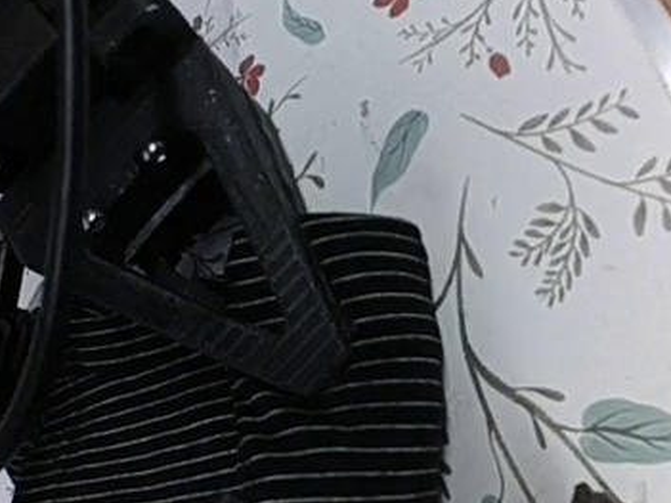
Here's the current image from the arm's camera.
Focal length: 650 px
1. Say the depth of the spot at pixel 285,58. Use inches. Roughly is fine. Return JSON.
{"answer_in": 8}
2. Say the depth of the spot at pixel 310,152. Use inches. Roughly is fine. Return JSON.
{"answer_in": 8}
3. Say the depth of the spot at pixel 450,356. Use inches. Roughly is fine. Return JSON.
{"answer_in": 6}
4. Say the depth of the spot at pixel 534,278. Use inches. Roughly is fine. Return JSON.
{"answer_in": 6}
